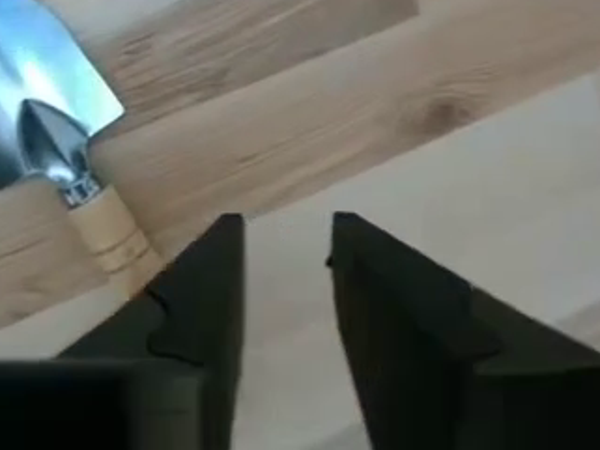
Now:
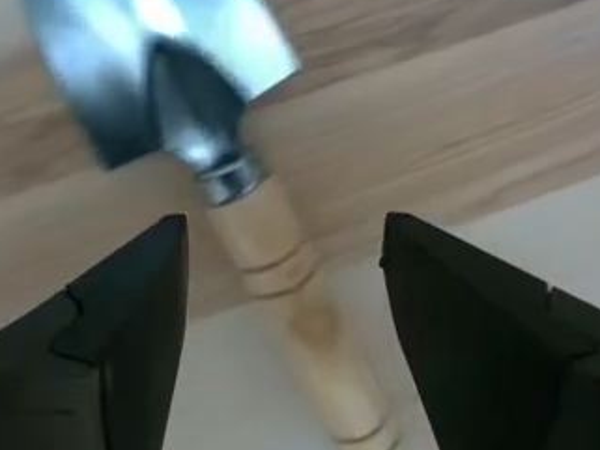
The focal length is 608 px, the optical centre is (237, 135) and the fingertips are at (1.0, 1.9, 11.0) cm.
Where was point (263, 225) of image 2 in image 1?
[103, 220]
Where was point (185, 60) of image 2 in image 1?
[44, 111]
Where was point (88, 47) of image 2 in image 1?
out of view
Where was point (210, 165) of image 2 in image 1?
[69, 182]
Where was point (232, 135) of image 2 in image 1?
[81, 161]
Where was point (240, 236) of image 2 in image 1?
[89, 229]
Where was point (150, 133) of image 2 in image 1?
[25, 163]
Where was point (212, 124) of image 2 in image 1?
[67, 154]
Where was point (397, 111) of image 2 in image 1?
[204, 136]
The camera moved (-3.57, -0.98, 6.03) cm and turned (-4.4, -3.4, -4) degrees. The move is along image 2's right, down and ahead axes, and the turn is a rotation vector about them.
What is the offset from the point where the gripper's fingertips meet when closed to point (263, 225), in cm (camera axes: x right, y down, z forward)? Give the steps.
In image 1: (103, 220)
Lens distortion: small
Corrected for the turn = (103, 220) rotated by (4.4, 3.4, 4) degrees = (137, 164)
Parallax in x = 137 - 263 = -126 px
Pixels from centre = 137 - 237 = -100 px
Depth = (focal length * move right - pixels from centre * move ahead) / parallax = (608 * (-3.57) - (-100) * 6.03) / (-126) = (-2170.56 - (-603)) / (-126) = -1567.56 / (-126) = 12.4 cm
Right of the camera = (x - centre x) * depth / focal length = (263 - 237) * 12.4 / 608 = 0.5 cm
Down from the camera = (y - centre y) * depth / focal length = (225 - 135) * 12.4 / 608 = 1.8 cm
Offset = (right, down, depth) - fingertips = (0.5, 1.8, 12.4) - (1.0, 1.9, 11.0) = (-0.5, -0.1, 1.4) cm
Between the fingers? maybe
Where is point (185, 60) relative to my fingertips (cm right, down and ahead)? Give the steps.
In image 1: (44, 111)
Lens distortion: small
Corrected for the turn = (44, 111) rotated by (4.4, 3.4, 4) degrees = (86, 53)
Parallax in x = 86 - 185 = -99 px
Pixels from centre = 86 - 237 = -151 px
Depth = (focal length * move right - pixels from centre * move ahead) / parallax = (608 * (-3.57) - (-151) * 6.03) / (-99) = (-2170.56 - (-910.53)) / (-99) = -1260.03 / (-99) = 12.7 cm
Right of the camera = (x - centre x) * depth / focal length = (185 - 237) * 12.7 / 608 = -1.1 cm
Down from the camera = (y - centre y) * depth / focal length = (60 - 135) * 12.7 / 608 = -1.6 cm
Offset = (right, down, depth) - fingertips = (-1.1, -1.6, 12.7) - (1.0, 1.9, 11.0) = (-2.1, -3.5, 1.7) cm
Between the fingers? no
